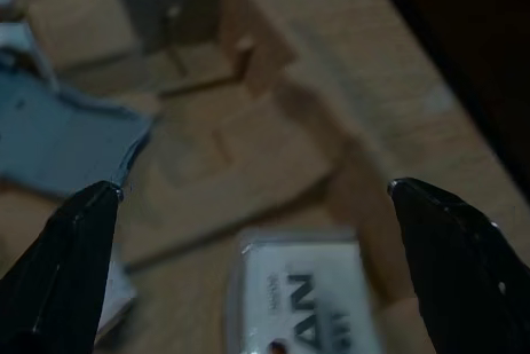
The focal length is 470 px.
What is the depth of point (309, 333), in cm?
15.2
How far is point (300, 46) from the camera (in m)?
0.206
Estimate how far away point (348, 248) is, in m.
0.173
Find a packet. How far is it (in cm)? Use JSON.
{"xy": [313, 328], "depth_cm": 15.3}
